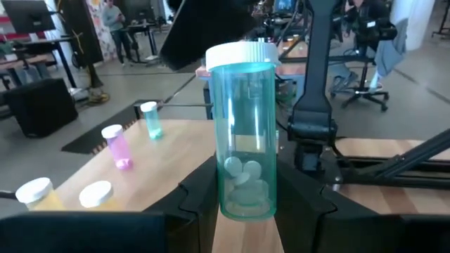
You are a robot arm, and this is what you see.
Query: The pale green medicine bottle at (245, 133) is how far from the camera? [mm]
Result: approximately 87 millimetres
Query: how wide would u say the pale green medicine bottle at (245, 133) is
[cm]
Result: approximately 2.5 centimetres
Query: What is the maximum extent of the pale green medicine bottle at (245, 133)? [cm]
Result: approximately 6.7 centimetres
